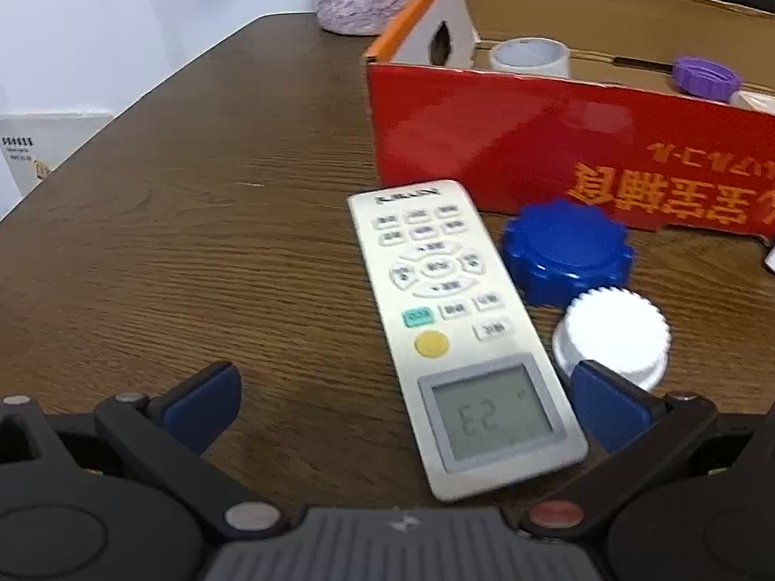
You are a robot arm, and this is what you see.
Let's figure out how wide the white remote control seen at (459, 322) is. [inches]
1.9 inches
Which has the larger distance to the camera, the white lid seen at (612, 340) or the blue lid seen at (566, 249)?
the blue lid
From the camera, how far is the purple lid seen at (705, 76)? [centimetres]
31.7 centimetres
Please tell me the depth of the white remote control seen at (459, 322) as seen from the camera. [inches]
6.6 inches
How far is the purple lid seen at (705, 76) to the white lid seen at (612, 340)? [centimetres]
26.4 centimetres
